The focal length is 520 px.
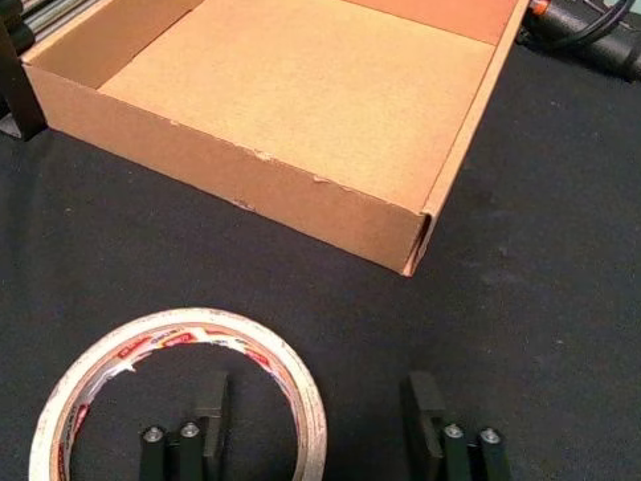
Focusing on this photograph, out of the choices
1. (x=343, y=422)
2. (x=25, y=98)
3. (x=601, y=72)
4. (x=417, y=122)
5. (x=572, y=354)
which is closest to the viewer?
(x=343, y=422)

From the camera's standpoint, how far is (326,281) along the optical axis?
8.50 inches

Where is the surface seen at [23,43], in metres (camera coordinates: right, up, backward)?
(-0.135, 0.090, -0.229)

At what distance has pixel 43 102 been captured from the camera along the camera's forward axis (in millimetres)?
245

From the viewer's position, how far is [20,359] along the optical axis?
7.31 inches

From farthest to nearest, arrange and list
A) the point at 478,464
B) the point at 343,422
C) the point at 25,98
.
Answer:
the point at 25,98, the point at 343,422, the point at 478,464

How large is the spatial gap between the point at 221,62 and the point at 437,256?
17.0cm

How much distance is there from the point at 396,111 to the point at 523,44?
0.379 ft

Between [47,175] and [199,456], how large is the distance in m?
0.16

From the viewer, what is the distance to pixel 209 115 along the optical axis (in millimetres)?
271

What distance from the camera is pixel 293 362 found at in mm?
186

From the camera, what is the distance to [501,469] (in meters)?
0.15

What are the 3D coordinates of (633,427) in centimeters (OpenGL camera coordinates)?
(11.1, -6.6, -18.8)

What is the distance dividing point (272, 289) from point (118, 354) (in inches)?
2.48

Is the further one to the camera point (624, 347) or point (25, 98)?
point (25, 98)

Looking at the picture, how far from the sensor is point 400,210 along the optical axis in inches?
7.59

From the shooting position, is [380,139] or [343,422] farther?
[380,139]

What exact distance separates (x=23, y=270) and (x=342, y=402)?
0.14 meters

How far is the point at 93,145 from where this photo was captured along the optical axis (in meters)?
0.25

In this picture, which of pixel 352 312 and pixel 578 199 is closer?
pixel 352 312

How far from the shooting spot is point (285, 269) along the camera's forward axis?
0.22 metres

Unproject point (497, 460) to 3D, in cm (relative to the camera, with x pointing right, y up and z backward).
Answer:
(5.0, -6.2, -15.0)
